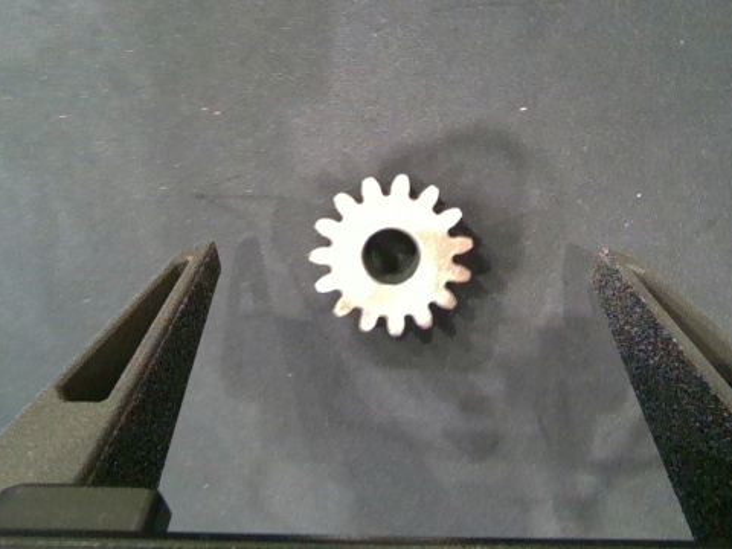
[request] Checking: how far is the spot at (729, 446) from my camera right now? I need it in centimeters. Round it.
[reply] I'd say 8 cm.
[request] Okay, the spot at (256, 423) versus the spot at (78, 417): which one's closer to the camera?
[reply] That would be the spot at (78, 417).
[request] Which one is more distant from the lens: the spot at (629, 86) or the spot at (382, 427)?
[reply] The spot at (382, 427) is the more distant one.
[request] depth from camera for the spot at (270, 144)
I need it in centimeters. Round it.
[reply] Depth: 15 cm.
[request] From where this photo was taken, how far away is the spot at (235, 305)? I need it in centimeters. Round it.
[reply] Its depth is about 16 cm.
[request] Work out how far the spot at (235, 305) is from the spot at (270, 144). I need it in centimeters. Round it.
[reply] Somewhere around 5 cm.
